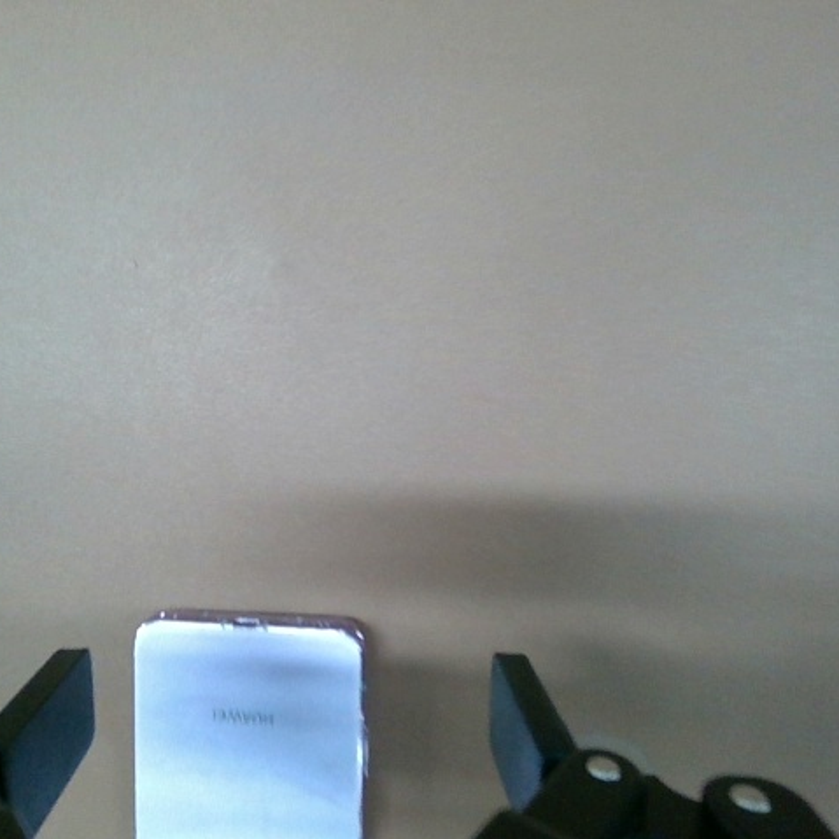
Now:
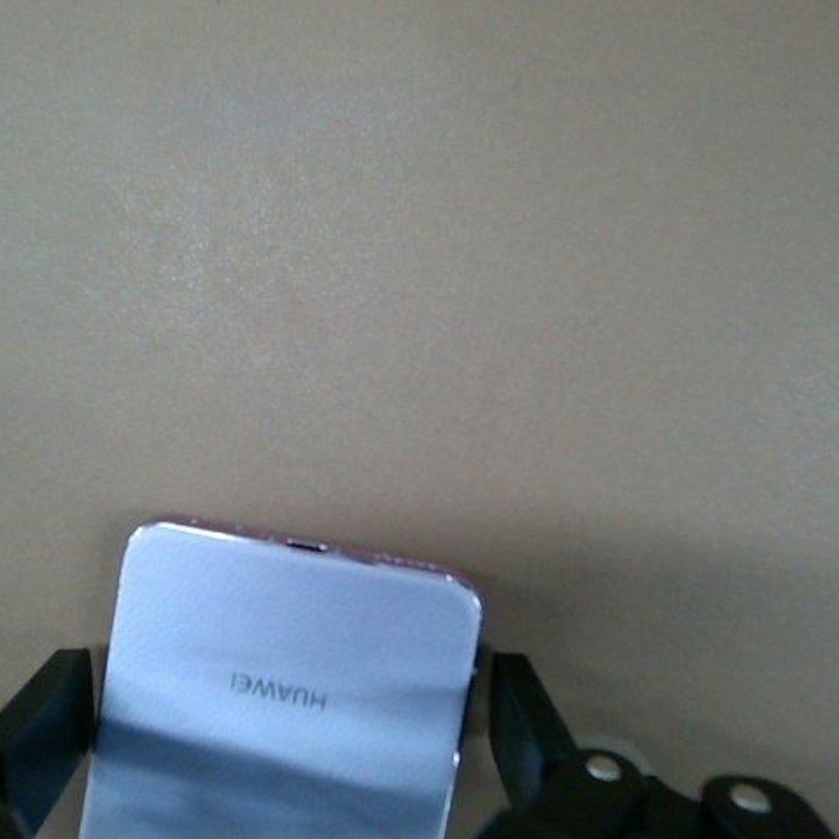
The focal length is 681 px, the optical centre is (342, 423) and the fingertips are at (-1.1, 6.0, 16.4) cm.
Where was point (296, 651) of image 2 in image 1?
[250, 691]
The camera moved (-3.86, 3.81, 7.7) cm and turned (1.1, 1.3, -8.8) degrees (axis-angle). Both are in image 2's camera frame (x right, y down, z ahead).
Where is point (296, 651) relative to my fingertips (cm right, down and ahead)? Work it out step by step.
Match in image 1: (250, 691)
Lens distortion: small
With the camera's turn undone = (250, 691) rotated by (-1.1, -1.3, 8.8) degrees = (192, 689)
Parallax in x = 192 - 296 = -104 px
Pixels from centre = 192 - 342 = -150 px
Depth = (focal length * move right - pixels from centre * move ahead) / parallax = (681 * (-3.86) - (-150) * 7.7) / (-104) = (-2628.66 - (-1155)) / (-104) = -1473.66 / (-104) = 14.2 cm
Right of the camera = (x - centre x) * depth / focal length = (296 - 342) * 14.2 / 681 = -1.0 cm
Down from the camera = (y - centre y) * depth / focal length = (651 - 423) * 14.2 / 681 = 4.8 cm
Offset = (right, down, depth) - fingertips = (-1.0, 4.8, 14.2) - (-1.1, 6.0, 16.4) = (0.1, -1.2, -2.2) cm
Between the fingers? maybe
